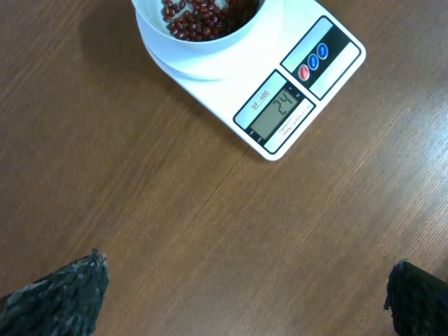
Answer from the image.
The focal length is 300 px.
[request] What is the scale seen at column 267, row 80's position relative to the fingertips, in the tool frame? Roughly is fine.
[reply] Right: 1cm, then up: 2cm, then forward: 24cm
